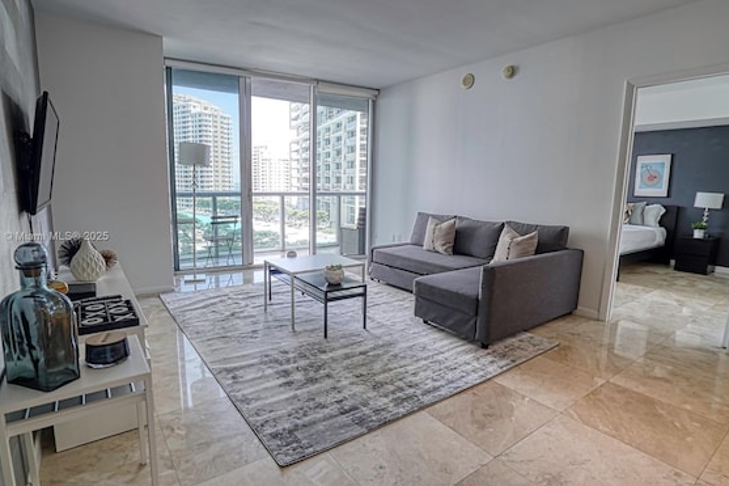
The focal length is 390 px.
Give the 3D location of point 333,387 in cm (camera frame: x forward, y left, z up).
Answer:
(240, 19, -87)

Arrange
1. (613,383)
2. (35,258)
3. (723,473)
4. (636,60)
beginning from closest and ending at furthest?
(35,258)
(723,473)
(613,383)
(636,60)

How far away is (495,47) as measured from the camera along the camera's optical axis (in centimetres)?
398

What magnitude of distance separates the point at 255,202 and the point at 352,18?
2.99 meters

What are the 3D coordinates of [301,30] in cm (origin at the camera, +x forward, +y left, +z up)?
(357, 58, 193)

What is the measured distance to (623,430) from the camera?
6.81ft

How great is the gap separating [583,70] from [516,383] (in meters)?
2.87

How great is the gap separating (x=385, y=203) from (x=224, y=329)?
352 cm

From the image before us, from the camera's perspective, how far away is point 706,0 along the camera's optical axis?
2.86 meters

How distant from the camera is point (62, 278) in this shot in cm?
257

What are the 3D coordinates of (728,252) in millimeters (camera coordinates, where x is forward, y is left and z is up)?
(5704, -5190, -129)

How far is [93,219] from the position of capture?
374cm

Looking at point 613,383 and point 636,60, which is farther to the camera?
point 636,60

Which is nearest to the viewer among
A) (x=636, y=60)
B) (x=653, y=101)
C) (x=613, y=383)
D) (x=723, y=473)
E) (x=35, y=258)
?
(x=35, y=258)

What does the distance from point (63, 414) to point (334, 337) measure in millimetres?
2084

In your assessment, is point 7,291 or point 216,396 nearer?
point 7,291

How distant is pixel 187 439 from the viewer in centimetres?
192

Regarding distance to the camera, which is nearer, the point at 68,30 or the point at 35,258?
the point at 35,258

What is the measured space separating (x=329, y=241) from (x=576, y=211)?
3617mm

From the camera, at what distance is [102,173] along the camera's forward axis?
3.73 m

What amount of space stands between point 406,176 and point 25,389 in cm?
501

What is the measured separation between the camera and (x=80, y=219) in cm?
369

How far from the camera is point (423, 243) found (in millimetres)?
4900
